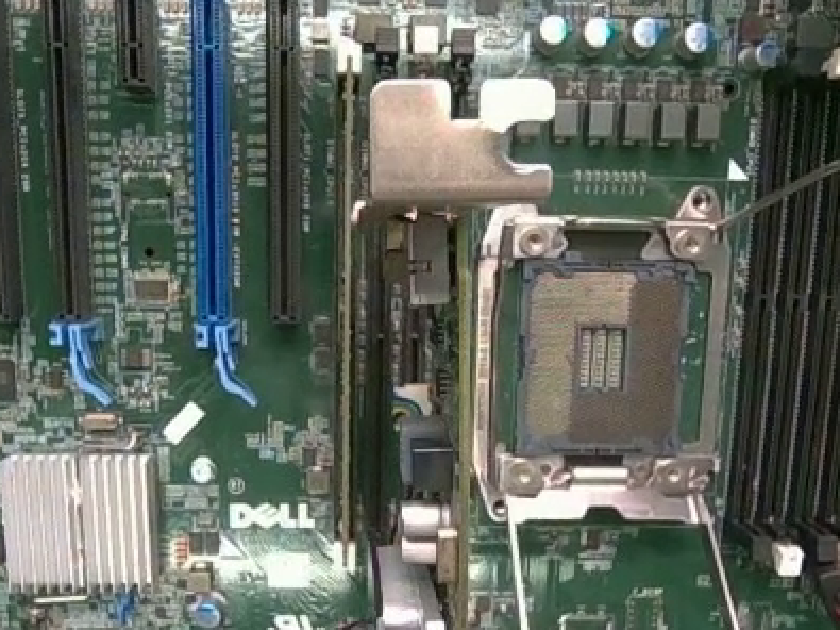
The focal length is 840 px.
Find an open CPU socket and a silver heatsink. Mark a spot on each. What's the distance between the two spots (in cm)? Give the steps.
Open CPU socket: at (600, 354), depth ≈ 25.4 cm
Silver heatsink: at (79, 522), depth ≈ 25.4 cm
Offset across the image ≈ 16.6 cm
Depth offset = 25.4 - 25.4 = 0.0 cm
Straight-line distance = sqrt(offset across the image^2 + depth offset^2) = sqrt(16.6^2 + 0.0^2) = 16.6 cm
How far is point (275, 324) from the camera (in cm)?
24.9
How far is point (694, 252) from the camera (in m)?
0.246
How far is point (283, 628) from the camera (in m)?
0.269
